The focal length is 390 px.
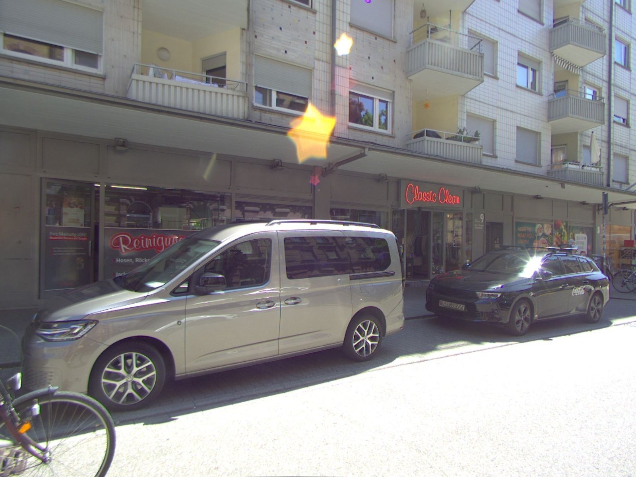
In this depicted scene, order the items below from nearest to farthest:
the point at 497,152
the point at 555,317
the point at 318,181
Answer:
the point at 555,317 < the point at 318,181 < the point at 497,152

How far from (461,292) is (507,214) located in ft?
32.5

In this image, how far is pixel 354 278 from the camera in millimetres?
5136

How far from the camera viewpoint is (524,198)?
16.8 metres

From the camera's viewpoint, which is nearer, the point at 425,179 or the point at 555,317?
the point at 555,317

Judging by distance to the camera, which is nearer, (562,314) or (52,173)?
(52,173)

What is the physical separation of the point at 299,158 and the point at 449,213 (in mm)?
7493

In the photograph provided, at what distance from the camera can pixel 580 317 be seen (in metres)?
8.87

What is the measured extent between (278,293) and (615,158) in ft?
74.7

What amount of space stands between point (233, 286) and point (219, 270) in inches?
9.9

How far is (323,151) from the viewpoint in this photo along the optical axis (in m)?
9.90

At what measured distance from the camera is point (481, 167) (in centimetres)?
1212

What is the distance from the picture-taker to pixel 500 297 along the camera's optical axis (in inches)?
288

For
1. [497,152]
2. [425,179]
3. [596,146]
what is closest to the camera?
[425,179]

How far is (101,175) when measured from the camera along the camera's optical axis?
797 cm

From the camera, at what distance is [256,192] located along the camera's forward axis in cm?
998

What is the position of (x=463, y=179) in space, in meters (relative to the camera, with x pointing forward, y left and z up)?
(13.68, -4.94, 1.95)

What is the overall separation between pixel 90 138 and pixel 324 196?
5894 millimetres

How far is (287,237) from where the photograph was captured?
4.75 m

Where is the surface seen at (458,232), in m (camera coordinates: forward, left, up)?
(15.23, -5.30, 0.23)

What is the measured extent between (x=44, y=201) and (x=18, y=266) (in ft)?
4.23

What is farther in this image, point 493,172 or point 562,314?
point 493,172

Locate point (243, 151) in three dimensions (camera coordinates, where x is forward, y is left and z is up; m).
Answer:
(9.50, 1.83, 2.04)
